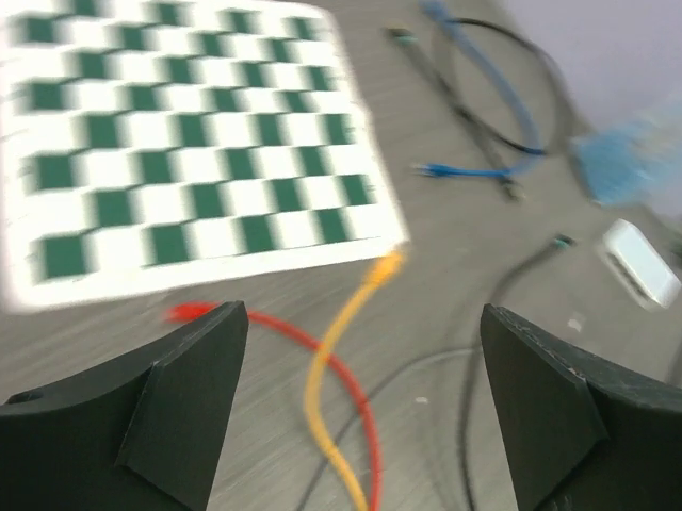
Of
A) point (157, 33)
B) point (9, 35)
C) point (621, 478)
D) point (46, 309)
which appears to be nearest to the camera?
point (621, 478)

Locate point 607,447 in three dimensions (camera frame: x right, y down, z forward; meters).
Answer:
(0.041, 0.030, 0.068)

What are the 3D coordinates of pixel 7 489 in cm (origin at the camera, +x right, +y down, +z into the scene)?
(-4.1, 2.9, 5.9)

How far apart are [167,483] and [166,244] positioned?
12.40 inches

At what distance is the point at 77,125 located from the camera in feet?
1.308

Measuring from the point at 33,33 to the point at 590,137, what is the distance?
65.0 cm

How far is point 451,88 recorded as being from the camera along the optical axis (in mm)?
595

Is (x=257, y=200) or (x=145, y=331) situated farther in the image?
(x=257, y=200)

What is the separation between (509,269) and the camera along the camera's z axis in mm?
511

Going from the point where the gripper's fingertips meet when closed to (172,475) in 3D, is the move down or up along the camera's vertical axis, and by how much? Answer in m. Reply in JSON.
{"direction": "down", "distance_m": 0.026}

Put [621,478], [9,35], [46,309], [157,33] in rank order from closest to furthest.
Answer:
[621,478]
[46,309]
[9,35]
[157,33]

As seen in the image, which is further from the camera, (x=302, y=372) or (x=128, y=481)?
(x=302, y=372)

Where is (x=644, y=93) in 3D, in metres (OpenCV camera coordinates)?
(0.453, -0.243, 0.653)

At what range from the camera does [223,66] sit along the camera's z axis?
1.569ft

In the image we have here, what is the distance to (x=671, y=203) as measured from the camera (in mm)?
679

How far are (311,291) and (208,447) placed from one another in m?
0.298

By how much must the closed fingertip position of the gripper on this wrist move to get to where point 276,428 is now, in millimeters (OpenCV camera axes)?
(-56, 115, 209)

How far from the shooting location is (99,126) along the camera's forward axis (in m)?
0.405

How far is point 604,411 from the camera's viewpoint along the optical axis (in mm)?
69

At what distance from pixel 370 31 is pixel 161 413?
59.4cm

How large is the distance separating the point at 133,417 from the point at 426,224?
0.437 m

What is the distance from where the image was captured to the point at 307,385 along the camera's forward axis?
380 mm

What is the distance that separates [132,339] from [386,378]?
0.682 ft

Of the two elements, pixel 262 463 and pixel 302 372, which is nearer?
pixel 262 463

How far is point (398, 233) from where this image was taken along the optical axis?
1.557ft

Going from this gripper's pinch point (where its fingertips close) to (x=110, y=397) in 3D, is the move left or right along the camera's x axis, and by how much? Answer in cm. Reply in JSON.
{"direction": "left", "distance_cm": 4.4}

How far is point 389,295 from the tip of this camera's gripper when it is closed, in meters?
0.297
